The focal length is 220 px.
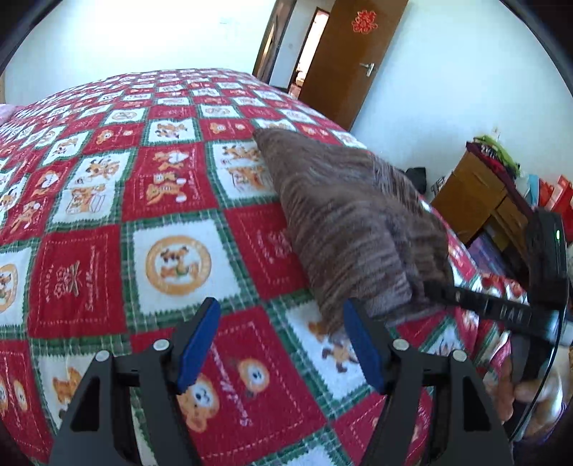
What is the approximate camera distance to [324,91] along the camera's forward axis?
6.593 ft

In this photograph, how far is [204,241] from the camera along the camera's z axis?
0.547 feet

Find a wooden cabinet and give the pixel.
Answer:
[469,201]

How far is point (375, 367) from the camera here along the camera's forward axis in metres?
0.064

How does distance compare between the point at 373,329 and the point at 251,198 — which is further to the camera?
the point at 251,198

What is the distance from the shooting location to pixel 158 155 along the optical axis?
226 millimetres

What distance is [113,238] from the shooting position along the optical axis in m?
0.140

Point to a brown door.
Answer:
(351,61)

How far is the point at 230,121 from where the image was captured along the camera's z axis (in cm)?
34.3

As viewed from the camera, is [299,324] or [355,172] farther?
[355,172]

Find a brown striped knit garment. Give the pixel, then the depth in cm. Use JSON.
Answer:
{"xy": [351, 215], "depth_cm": 15.0}

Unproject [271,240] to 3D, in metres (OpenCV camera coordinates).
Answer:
(-0.007, -0.004, 0.187)

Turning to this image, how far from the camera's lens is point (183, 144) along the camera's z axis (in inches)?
10.17

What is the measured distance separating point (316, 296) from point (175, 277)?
3.95 inches

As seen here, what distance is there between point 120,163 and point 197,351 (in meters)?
0.243

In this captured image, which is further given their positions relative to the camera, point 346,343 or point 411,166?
point 411,166

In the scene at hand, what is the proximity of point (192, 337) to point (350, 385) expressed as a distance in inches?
4.33

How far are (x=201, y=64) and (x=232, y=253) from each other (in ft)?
7.144

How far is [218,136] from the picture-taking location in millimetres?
295

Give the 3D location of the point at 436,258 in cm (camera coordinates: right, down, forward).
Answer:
(16.3, 1.4, 18.6)
